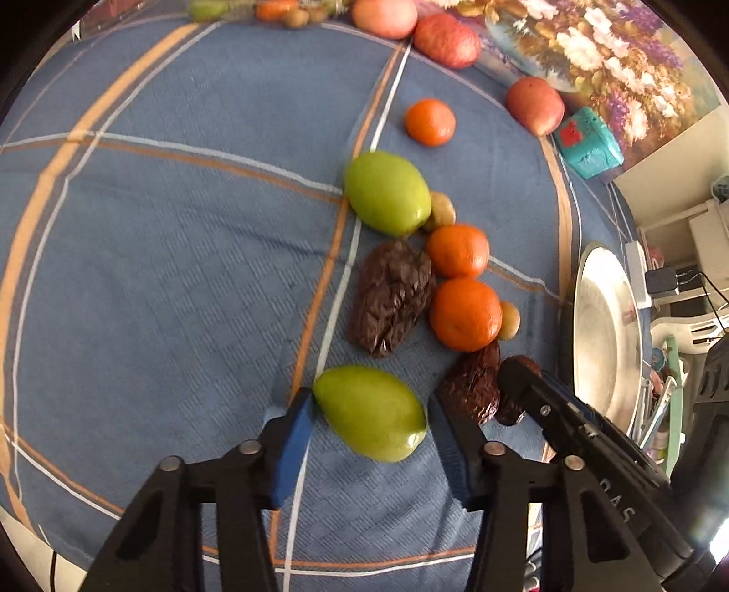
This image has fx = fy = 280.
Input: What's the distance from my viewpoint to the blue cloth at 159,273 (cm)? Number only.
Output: 10.3
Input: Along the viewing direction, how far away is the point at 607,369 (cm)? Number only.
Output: 23.3
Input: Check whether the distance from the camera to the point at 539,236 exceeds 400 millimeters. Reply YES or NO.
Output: NO
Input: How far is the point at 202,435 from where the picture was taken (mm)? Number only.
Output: 101
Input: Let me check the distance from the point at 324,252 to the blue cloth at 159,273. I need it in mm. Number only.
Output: 83
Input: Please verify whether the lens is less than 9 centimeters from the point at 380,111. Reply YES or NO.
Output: NO
